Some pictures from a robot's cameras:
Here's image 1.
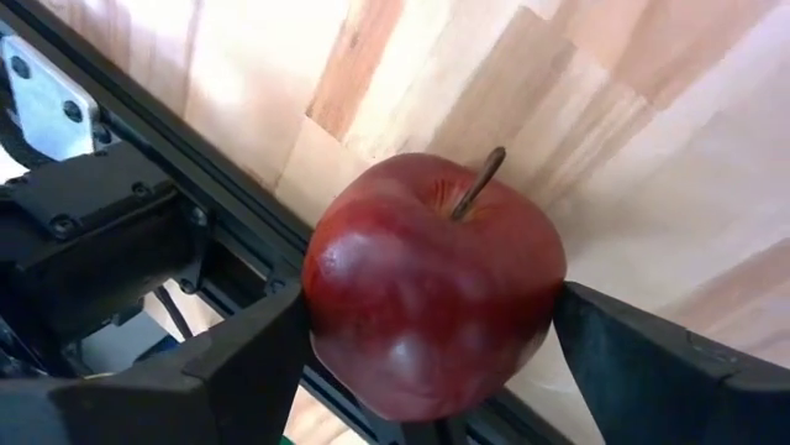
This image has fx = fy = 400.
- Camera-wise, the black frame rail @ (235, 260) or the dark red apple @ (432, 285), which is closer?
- Of the black frame rail @ (235, 260) and the dark red apple @ (432, 285), the one in front from the camera's view is the dark red apple.
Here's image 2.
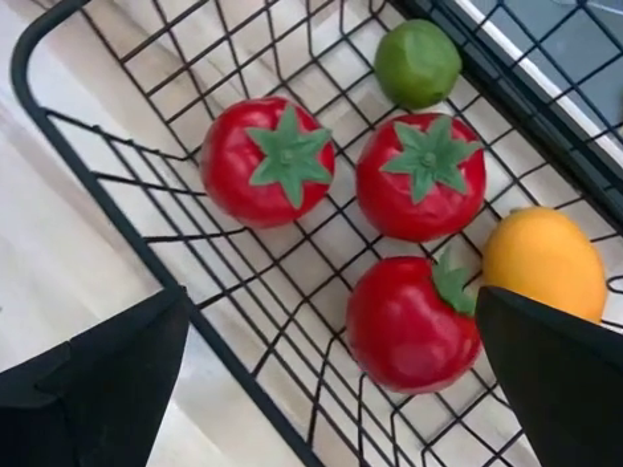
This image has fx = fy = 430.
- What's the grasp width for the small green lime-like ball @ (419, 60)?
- For the small green lime-like ball @ (419, 60), the width is 4.4 centimeters.
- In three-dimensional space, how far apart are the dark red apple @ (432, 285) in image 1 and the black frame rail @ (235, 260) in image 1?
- Between the dark red apple @ (432, 285) in image 1 and the black frame rail @ (235, 260) in image 1, the distance is 11.9 centimeters.
